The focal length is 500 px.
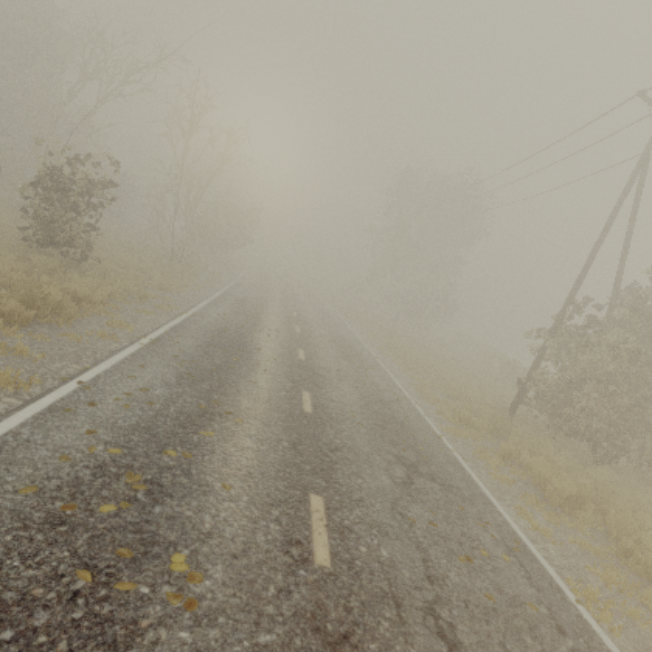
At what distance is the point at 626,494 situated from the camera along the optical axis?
12.3 meters

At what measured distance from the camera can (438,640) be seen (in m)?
4.17

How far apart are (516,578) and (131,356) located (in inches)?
303

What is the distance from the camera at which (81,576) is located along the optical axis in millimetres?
3693

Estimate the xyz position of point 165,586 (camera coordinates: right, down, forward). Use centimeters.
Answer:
(-128, 208, 384)

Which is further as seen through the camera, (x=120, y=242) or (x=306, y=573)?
(x=120, y=242)

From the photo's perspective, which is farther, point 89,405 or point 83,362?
point 83,362

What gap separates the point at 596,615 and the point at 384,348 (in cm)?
2135

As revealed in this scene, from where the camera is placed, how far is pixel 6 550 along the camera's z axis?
3.80 metres

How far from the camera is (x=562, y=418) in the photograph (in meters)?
15.6

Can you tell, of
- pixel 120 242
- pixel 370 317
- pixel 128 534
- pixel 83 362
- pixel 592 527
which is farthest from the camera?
pixel 370 317

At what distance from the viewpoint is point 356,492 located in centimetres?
673

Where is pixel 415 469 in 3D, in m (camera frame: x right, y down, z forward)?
(1.62, 2.62, 8.63)

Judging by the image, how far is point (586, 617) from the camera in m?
5.62

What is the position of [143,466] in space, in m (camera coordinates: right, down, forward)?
(-2.05, 1.62, 5.65)

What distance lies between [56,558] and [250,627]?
5.27ft

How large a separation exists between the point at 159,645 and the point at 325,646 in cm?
126

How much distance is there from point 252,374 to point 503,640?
7.61 m

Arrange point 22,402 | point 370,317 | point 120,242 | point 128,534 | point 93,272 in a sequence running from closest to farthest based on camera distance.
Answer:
point 128,534, point 22,402, point 93,272, point 120,242, point 370,317

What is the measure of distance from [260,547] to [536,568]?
4.18 metres

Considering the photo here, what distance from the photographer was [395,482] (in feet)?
25.1

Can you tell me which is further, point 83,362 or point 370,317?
point 370,317

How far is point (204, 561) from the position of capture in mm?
4285
